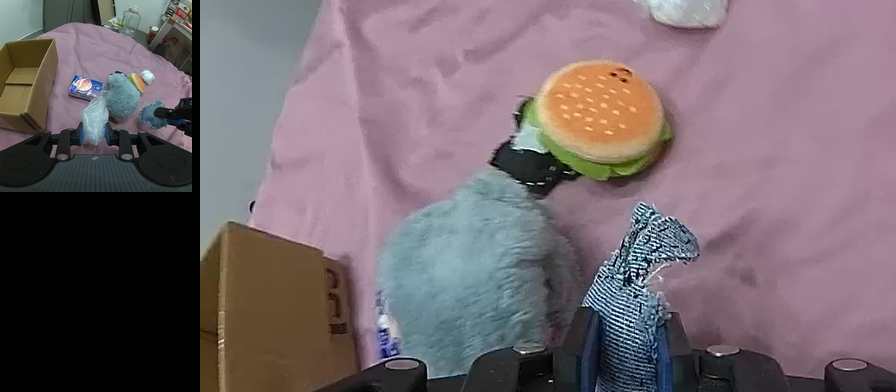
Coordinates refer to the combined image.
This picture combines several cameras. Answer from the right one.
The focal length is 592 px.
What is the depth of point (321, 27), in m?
0.554
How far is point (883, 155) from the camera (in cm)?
20.0
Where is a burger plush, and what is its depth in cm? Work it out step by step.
Pixel: (600, 118)
Edge pixels: (560, 163), (641, 76)
Size in pixels = √((641 − 560)² + (163 − 76)²) = 119 px
Physical size ≈ 5.1 cm
Depth = focal length × physical size ÷ size in pixels = 592 × 5.1 ÷ 119 = 25.4 cm
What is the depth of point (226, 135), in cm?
125.4
